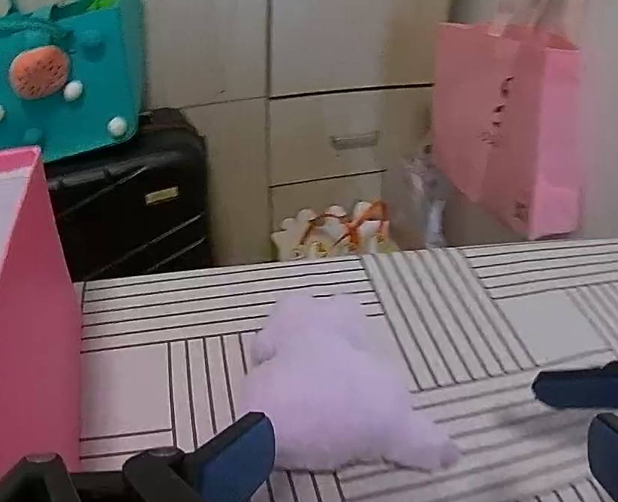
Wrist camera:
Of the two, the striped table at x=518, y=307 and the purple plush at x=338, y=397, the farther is the striped table.
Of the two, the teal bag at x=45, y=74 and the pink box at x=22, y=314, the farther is the teal bag.
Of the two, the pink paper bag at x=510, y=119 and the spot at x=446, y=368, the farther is the pink paper bag at x=510, y=119.
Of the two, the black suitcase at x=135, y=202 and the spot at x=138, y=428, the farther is the black suitcase at x=135, y=202.
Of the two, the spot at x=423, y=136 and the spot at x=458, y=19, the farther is the spot at x=423, y=136.
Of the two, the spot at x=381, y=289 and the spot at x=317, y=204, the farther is the spot at x=317, y=204.
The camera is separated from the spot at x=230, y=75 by 963mm.
